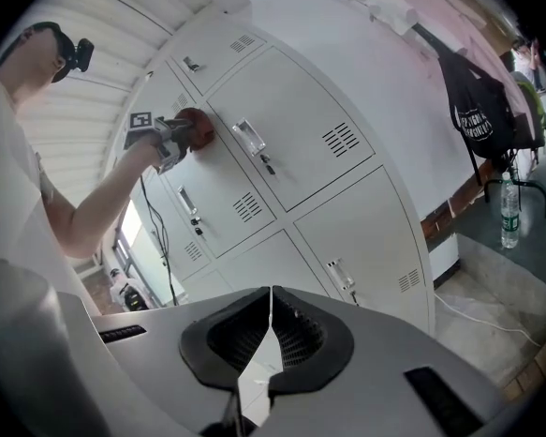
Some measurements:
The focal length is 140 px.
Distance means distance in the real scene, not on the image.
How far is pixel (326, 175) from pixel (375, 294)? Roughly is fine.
About 38 centimetres.
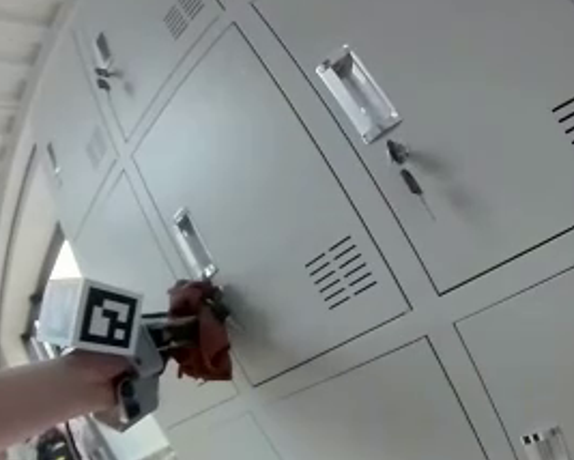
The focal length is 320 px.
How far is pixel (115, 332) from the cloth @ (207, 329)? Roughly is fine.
About 13 centimetres.
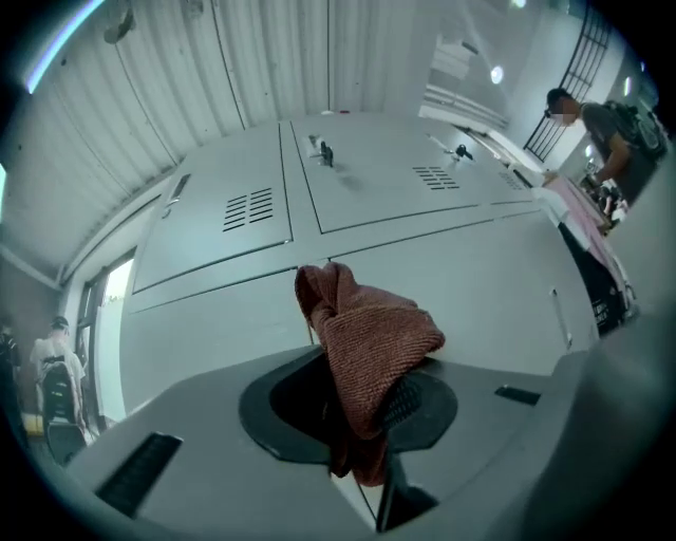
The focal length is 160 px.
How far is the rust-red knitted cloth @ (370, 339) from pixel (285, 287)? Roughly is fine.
About 9 centimetres.
